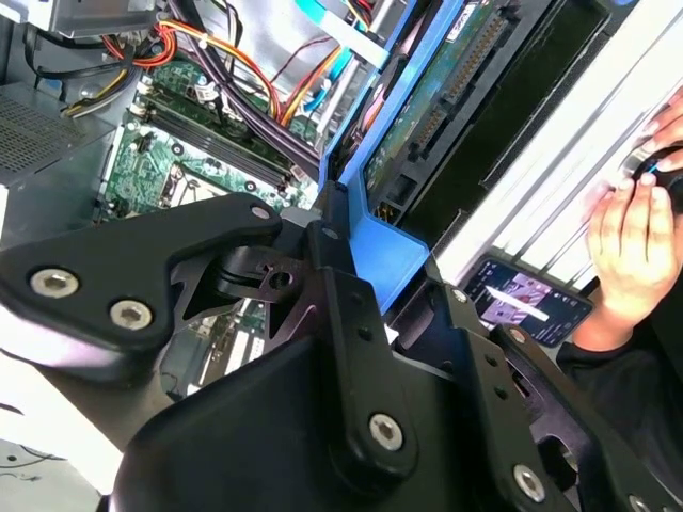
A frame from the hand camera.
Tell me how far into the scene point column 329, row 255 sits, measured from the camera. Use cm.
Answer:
around 10.8 cm
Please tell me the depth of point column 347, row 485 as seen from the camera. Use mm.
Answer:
around 61 mm
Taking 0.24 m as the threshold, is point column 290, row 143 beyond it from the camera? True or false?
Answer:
true
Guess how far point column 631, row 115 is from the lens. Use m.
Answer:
around 0.396 m
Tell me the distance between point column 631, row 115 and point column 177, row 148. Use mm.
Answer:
around 430 mm
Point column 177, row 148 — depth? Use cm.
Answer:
around 39.4 cm
